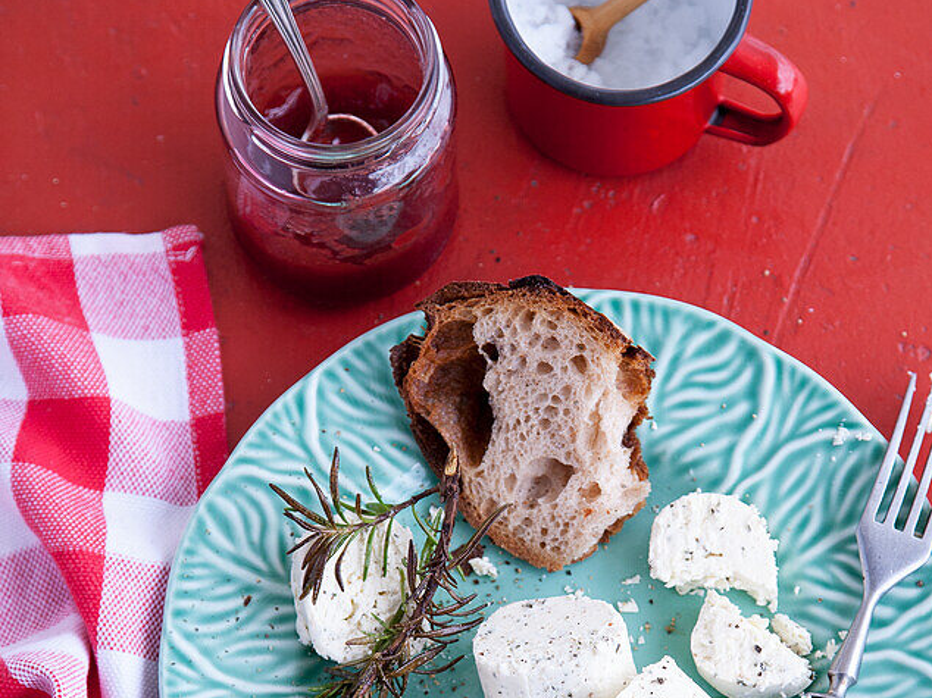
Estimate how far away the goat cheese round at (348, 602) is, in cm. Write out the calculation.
Edge pixels: (360, 531), (360, 660)
Real size ≈ 3.5 cm
Size in pixels = 660 − 531 = 129 px
Focal length ≈ 2090 px
Depth = focal length × real size ÷ size in pixels = 2090 × 3.5 ÷ 129 = 56.7 cm
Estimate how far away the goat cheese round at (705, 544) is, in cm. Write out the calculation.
Edge pixels: (648, 547), (777, 547)
Real size ≈ 3.6 cm
Size in pixels = 777 − 648 = 129 px
Depth = focal length × real size ÷ size in pixels = 2090 × 3.6 ÷ 129 = 58.3 cm
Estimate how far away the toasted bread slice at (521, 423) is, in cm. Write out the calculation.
Edge pixels: (536, 276), (538, 567)
Real size ≈ 8.2 cm
Size in pixels = √((538 − 536)² + (567 − 276)²) = 291 px
Depth = focal length × real size ÷ size in pixels = 2090 × 8.2 ÷ 291 = 58.9 cm
